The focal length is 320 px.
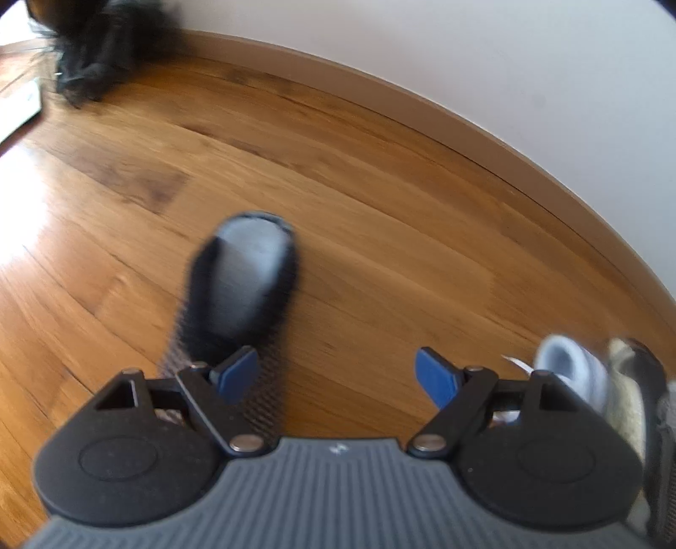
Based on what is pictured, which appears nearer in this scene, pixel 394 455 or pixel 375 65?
pixel 394 455

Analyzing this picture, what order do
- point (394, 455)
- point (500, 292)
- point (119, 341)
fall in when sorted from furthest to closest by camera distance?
point (500, 292) > point (119, 341) > point (394, 455)

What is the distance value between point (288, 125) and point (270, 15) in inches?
7.64

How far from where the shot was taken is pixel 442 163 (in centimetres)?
39.0

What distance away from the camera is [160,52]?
419 millimetres

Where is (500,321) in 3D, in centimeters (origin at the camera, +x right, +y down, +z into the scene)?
(17.7, 5.1, 30.7)

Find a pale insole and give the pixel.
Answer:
[243,283]

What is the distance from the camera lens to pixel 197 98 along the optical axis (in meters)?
0.368

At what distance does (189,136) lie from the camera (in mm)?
334

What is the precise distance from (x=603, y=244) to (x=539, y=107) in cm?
26.9

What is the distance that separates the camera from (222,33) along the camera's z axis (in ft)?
1.225

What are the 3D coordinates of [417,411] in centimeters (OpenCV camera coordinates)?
(6.9, 12.1, 25.1)

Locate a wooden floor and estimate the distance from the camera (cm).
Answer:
[380, 178], 35.5 cm

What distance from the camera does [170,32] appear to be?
0.378m

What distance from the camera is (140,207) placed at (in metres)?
0.282

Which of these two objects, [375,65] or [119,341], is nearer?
[119,341]

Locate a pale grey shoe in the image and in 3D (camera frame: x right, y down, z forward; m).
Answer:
(566, 363), at (0.228, 0.089, 0.243)

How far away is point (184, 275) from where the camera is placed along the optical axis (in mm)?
263

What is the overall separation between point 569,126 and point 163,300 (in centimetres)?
51.4

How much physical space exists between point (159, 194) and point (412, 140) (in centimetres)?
33.2
